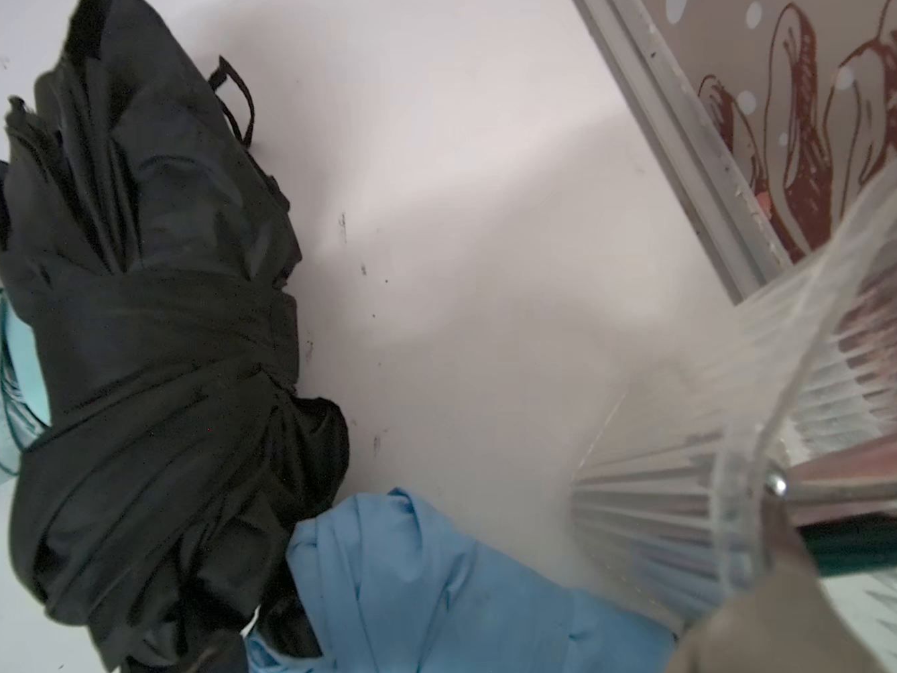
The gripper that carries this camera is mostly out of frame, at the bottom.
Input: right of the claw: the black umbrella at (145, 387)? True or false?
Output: False
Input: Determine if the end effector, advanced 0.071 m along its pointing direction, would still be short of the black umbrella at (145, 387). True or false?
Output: False
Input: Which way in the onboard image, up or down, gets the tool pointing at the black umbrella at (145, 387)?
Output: Up
